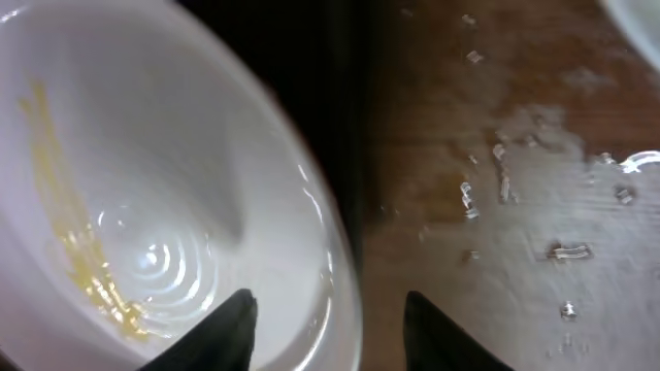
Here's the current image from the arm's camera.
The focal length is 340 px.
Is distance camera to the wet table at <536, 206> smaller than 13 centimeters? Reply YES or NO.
YES
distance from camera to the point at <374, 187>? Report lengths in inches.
Around 4.2 inches
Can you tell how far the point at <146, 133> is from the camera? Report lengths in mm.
Around 103 millimeters
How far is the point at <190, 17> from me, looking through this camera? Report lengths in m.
Around 0.089 meters
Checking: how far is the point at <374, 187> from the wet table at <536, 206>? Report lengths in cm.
Around 4.6 centimeters
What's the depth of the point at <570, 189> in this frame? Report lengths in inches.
Around 3.5 inches
